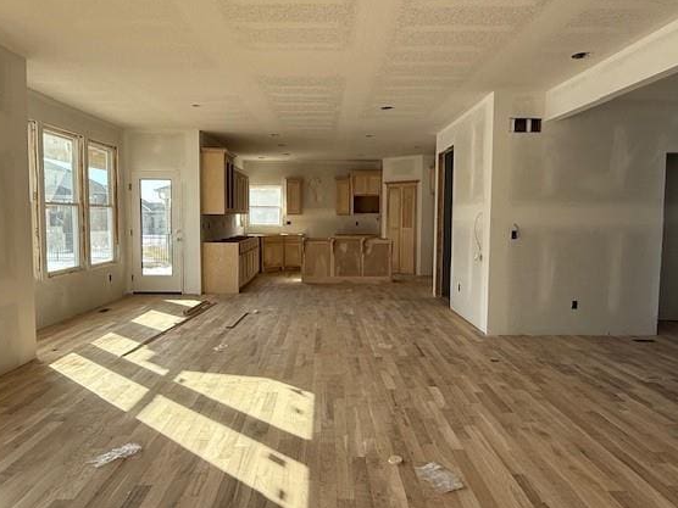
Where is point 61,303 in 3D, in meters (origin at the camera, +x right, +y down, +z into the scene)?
(-3.48, 0.63, 5.85)

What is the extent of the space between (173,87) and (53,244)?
2.55 m

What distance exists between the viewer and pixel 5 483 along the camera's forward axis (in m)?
2.33

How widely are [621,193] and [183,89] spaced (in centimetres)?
498

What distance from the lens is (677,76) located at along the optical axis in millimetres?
4283

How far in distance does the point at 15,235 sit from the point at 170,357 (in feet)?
5.55

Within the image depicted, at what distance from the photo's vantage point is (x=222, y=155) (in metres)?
7.76

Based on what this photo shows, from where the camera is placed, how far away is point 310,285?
352 inches

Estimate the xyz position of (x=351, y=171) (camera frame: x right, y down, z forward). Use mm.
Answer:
(322, -2108, 11832)

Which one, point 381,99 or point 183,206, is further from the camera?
point 183,206

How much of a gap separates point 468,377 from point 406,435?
4.08 ft

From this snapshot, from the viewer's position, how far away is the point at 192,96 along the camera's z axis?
531 cm

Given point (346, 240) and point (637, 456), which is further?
point (346, 240)

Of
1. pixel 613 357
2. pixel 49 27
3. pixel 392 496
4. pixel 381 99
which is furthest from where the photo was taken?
pixel 381 99

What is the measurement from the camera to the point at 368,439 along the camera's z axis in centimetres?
284

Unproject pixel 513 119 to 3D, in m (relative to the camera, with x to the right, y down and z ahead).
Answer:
(1.95, -1.49, 5.19)

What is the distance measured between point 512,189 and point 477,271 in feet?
3.54

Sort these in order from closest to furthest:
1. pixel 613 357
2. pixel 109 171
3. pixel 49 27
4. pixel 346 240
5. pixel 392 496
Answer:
pixel 392 496 → pixel 49 27 → pixel 613 357 → pixel 109 171 → pixel 346 240

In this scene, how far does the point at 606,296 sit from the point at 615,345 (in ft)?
2.17

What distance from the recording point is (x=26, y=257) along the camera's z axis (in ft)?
13.6

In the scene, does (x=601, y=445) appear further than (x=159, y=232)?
No

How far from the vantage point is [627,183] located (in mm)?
5280

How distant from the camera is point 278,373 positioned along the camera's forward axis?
4.00m
